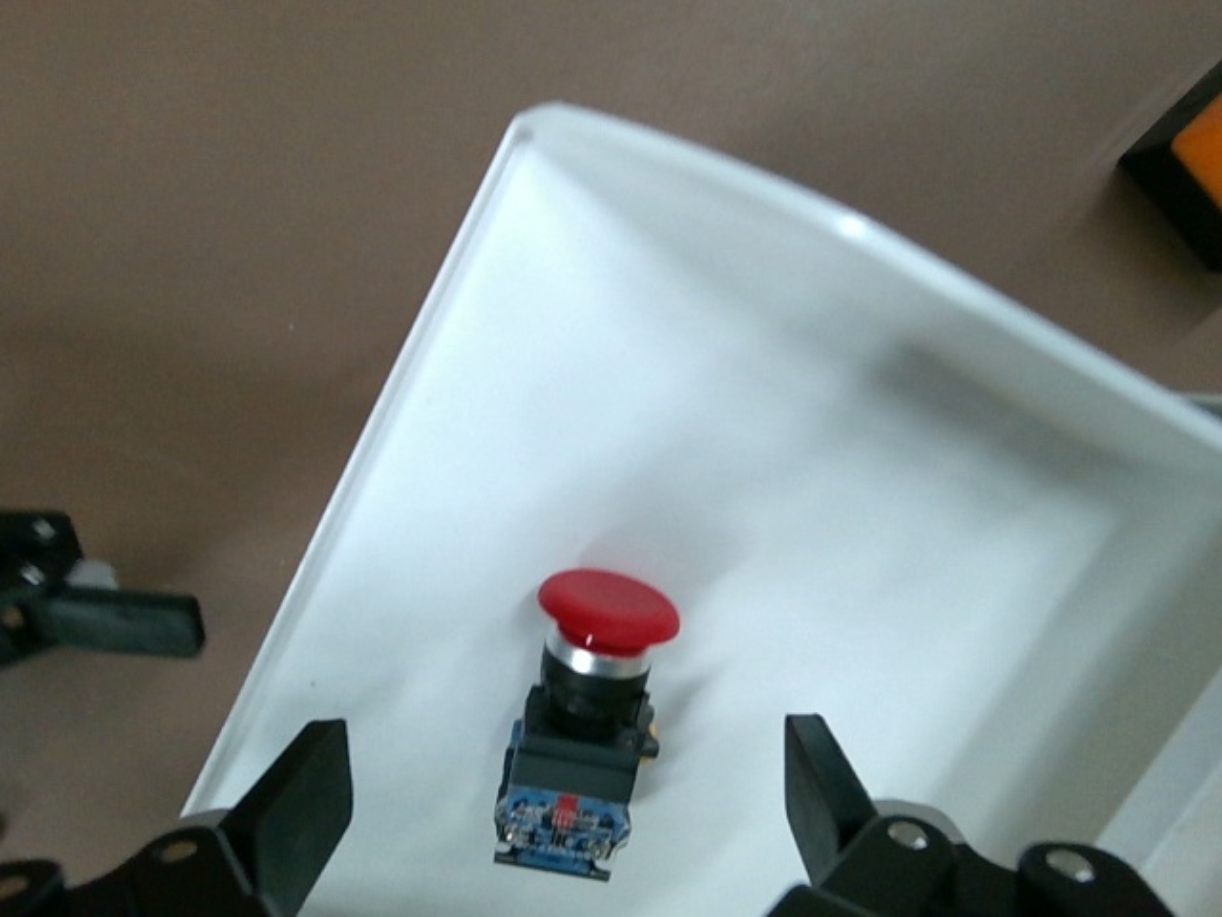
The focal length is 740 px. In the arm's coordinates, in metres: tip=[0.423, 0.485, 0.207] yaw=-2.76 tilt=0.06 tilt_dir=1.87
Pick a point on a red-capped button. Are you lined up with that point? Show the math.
Red-capped button: at (608, 612)
Where the gripper would land: (574, 659)
Error right in the picture ≈ 0.009 m
Error up in the picture ≈ 0.014 m
Picture right, in the arm's axes = (cos(yaw), sin(yaw)) = (cos(-2.76), sin(-2.76)) = (-0.928, -0.372)
Picture up, in the arm's axes = (-sin(yaw), cos(yaw)) = (0.372, -0.928)
Move = error right × picture right + error up × picture up = 0.009 × (-0.928, -0.372) + 0.014 × (0.372, -0.928) = (-0.003, -0.016) m
New position = tip + move = (0.423, 0.485) + (-0.003, -0.016) = (0.420, 0.469) m
Distance to move = √((-0.003)² + (-0.016)²) = 0.016 m
Lined up (within 0.02 m)? 0.016 < 0.02, so yes
